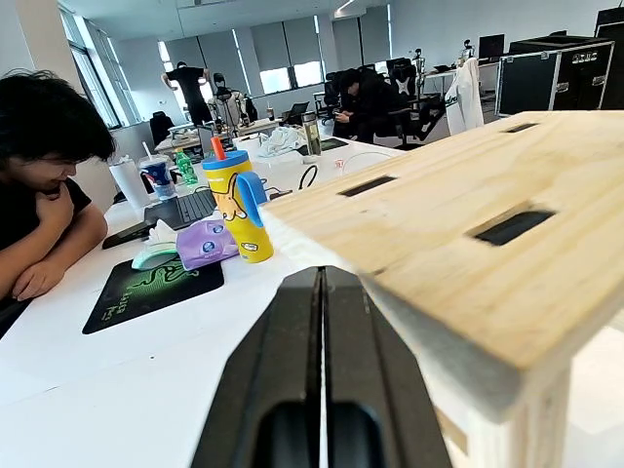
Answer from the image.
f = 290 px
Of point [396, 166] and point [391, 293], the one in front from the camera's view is point [391, 293].
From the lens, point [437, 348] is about 9 centimeters away.
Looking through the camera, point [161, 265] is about 65 centimeters away.
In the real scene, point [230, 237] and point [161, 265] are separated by 18 centimeters, point to point.
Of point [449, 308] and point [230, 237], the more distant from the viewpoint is point [230, 237].
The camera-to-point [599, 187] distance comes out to 12 centimeters.
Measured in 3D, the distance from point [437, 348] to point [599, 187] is 11 centimeters.
